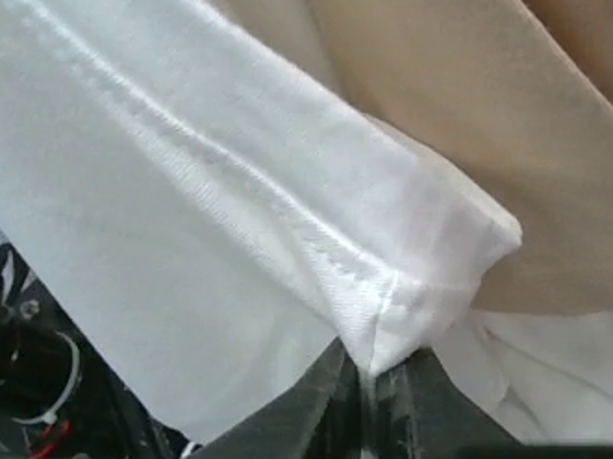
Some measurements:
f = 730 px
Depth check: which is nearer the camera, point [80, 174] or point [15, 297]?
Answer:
Point [80, 174]
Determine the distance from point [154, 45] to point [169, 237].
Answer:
4.8 centimetres
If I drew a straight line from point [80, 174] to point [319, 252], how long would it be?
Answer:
5.8 centimetres
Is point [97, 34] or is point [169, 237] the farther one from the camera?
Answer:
Point [169, 237]
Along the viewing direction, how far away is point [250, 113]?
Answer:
12.1 centimetres
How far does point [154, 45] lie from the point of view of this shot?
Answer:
12.3 centimetres
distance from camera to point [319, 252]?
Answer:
12.3 centimetres
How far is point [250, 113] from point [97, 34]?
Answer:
2.8 centimetres
